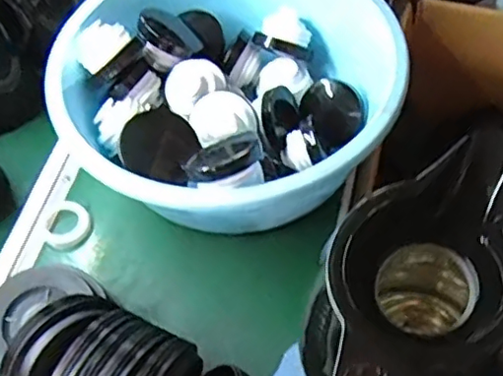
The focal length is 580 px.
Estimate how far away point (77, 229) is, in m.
0.67
